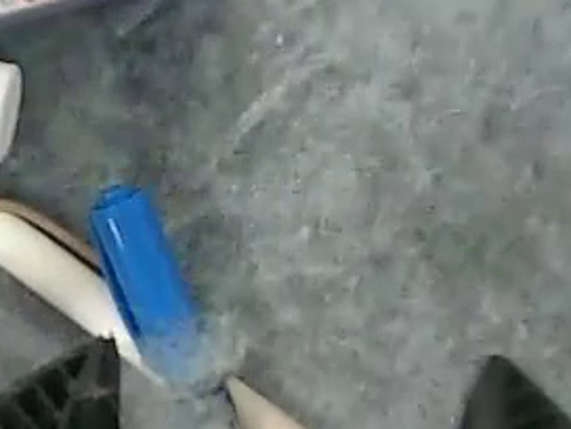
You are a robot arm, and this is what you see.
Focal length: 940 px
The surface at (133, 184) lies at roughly 0.199 m from the camera.
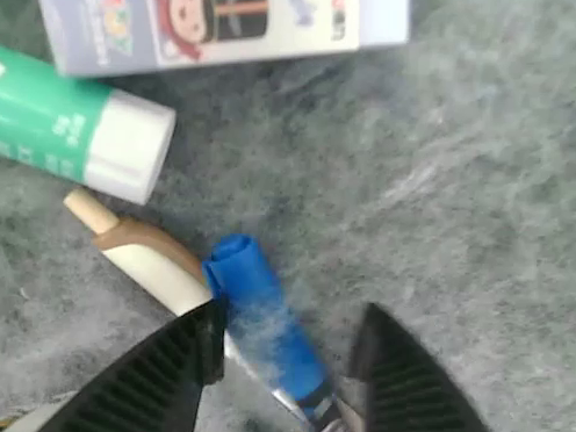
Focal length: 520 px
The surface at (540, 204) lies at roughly 0.122 m from the camera.
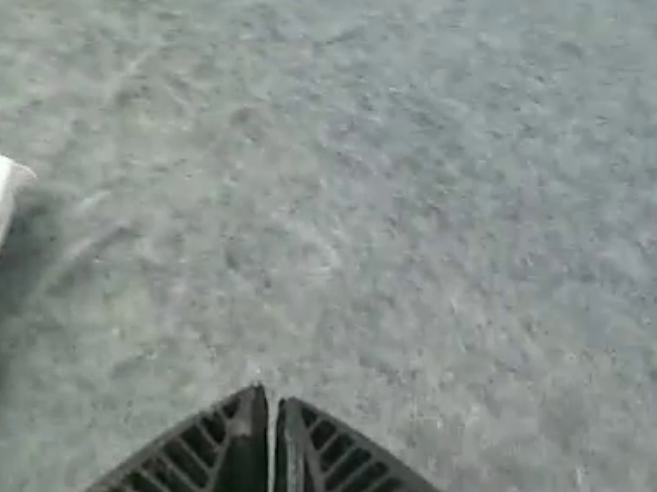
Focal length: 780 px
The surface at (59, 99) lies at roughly 0.275 m from the camera.
